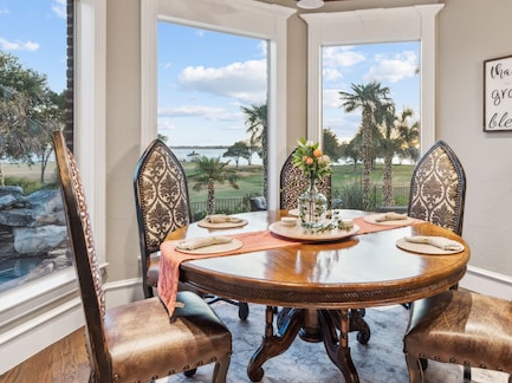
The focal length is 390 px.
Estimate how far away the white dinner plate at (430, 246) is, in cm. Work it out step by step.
Endpoints: (396, 243), (464, 248)
True size ≈ 29.9 cm
Size in the image = √((464 − 396)² + (248 − 243)²) = 68 px
Depth = focal length × true size ÷ size in the image = 390 × 29.9 ÷ 68 = 171.5 cm
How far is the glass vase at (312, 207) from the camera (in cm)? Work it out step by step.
Endpoints: (311, 178), (315, 228)
True size ≈ 26.1 cm
Size in the image = √((315 − 311)² + (228 − 178)²) = 50 px
Depth = focal length × true size ÷ size in the image = 390 × 26.1 ÷ 50 = 203.6 cm
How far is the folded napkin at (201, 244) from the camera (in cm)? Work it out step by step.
Endpoints: (176, 247), (231, 238)
True size ≈ 24.8 cm
Size in the image = √((231 − 176)² + (247 − 238)²) = 56 px
Depth = focal length × true size ÷ size in the image = 390 × 24.8 ÷ 56 = 172.7 cm
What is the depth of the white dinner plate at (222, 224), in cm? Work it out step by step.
Endpoints: (197, 225), (247, 224)
True size ≈ 28.5 cm
Size in the image = √((247 − 197)² + (225 − 224)²) = 50 px
Depth = focal length × true size ÷ size in the image = 390 × 28.5 ÷ 50 = 222.3 cm
